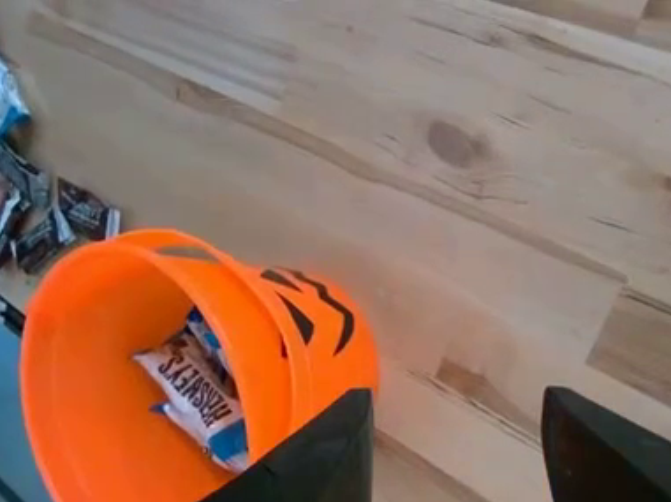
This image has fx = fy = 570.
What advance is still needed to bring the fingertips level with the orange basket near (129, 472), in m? 0.146 metres.
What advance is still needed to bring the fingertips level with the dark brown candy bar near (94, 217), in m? 0.303 metres.
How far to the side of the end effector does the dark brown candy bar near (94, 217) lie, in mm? Left 236 millimetres.
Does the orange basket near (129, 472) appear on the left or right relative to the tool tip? Left.
